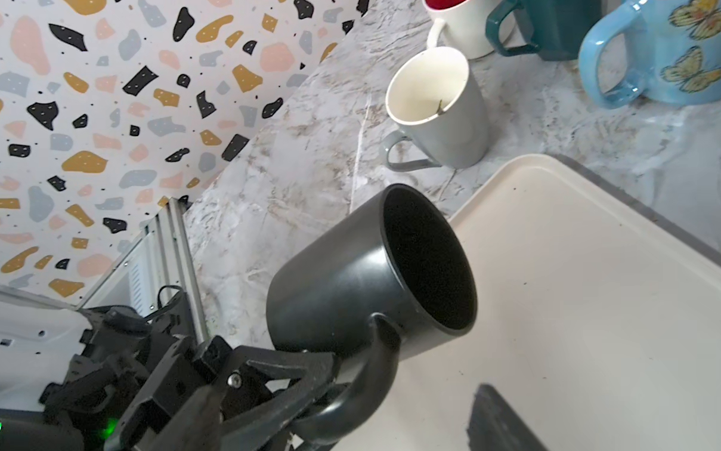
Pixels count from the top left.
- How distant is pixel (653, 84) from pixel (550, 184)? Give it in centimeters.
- 10.6 cm
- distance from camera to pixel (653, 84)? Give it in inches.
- 12.7 in
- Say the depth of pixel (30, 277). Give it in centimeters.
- 70.9 cm
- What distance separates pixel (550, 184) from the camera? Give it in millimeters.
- 365 mm
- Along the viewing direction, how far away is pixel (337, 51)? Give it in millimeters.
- 637 mm
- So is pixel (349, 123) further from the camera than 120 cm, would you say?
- No
